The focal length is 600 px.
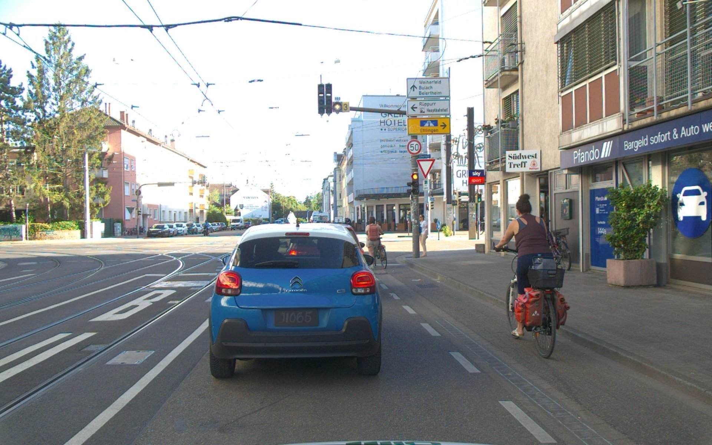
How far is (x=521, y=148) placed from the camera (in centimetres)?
1901

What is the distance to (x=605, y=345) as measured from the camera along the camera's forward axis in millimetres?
6926

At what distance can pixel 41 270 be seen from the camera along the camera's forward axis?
65.9 ft

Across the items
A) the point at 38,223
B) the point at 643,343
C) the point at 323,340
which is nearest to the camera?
the point at 323,340

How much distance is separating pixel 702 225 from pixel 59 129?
202 feet

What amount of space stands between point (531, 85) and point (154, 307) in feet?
42.6

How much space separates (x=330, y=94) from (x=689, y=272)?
15027mm

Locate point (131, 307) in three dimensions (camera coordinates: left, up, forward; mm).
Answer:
(4058, -1498, 10568)

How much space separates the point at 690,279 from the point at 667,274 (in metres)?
0.60

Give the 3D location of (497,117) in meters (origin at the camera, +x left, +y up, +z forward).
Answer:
(-4.94, 3.52, 21.77)

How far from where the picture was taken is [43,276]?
17686 millimetres

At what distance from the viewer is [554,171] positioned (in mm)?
16959

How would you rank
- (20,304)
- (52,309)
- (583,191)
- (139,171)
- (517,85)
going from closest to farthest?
(52,309) < (20,304) < (583,191) < (517,85) < (139,171)

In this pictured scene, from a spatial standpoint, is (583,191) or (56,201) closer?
(583,191)

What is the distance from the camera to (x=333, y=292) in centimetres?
559

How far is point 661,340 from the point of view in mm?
6924

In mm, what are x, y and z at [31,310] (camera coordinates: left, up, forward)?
(5810, -1532, 10541)

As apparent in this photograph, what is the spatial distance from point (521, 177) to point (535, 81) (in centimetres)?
288

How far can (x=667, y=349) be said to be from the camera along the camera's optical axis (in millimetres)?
6498

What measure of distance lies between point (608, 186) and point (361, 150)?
61.1 meters

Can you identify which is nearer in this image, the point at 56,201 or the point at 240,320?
the point at 240,320

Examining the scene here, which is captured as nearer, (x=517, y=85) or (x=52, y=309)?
(x=52, y=309)

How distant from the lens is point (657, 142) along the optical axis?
35.6ft
